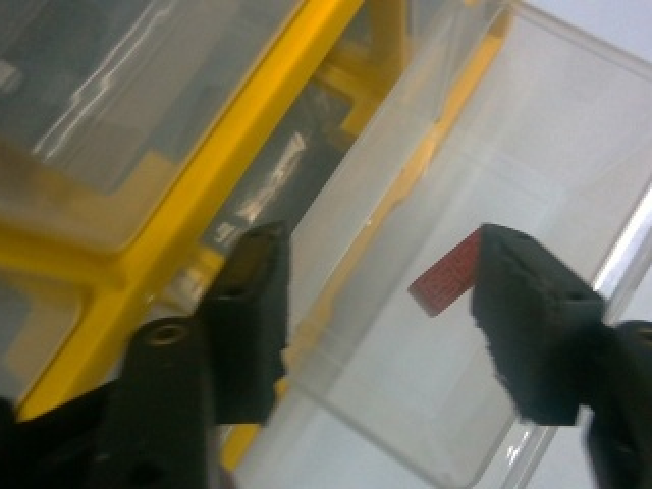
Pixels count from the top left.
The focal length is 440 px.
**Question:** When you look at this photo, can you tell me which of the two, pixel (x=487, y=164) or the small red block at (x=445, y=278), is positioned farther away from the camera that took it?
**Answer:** Pixel (x=487, y=164)

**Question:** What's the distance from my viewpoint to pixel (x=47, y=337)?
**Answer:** 99mm

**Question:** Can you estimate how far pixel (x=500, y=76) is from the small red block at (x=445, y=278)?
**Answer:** 233mm

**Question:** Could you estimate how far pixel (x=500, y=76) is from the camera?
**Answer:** 326mm

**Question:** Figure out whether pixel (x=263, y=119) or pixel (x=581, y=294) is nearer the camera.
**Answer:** Pixel (x=581, y=294)

